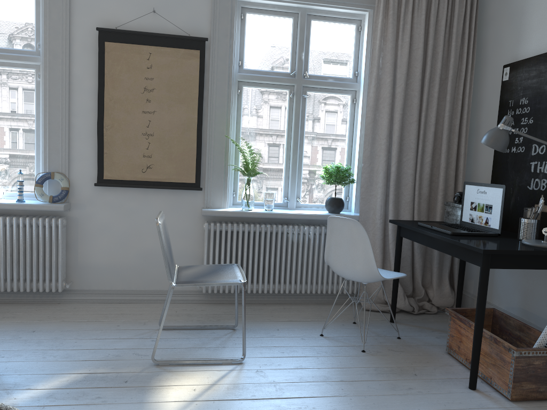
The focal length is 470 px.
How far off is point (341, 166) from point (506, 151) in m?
1.17

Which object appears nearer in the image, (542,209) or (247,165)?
(542,209)

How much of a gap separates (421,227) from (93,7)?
2774 millimetres

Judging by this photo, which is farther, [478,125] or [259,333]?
[478,125]

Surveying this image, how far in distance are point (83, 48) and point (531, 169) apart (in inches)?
126

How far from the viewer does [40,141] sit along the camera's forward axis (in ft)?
11.5

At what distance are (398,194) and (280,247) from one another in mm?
1014

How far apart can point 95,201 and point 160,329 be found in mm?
1421

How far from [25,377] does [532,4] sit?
3810 millimetres

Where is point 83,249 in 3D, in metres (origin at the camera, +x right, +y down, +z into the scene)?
(-1.44, 0.27, 3.58)

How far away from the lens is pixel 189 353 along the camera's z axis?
2.76m

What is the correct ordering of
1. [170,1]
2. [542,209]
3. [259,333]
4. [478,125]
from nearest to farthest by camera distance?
[542,209] → [259,333] → [170,1] → [478,125]

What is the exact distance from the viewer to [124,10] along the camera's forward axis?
3.43 m

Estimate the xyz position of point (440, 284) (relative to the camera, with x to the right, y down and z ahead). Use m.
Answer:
(1.31, 0.56, 3.71)

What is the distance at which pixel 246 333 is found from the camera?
3117mm

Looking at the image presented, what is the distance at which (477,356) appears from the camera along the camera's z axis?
8.09 feet

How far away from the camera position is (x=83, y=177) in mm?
3521

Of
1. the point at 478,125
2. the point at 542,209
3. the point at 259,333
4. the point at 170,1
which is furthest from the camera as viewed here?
the point at 478,125

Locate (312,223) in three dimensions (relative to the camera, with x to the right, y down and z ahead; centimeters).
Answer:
(32, 8, 385)

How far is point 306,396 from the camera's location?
232 centimetres

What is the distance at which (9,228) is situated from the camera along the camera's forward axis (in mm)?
3347

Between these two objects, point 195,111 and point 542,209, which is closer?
point 542,209

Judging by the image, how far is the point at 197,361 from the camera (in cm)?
261
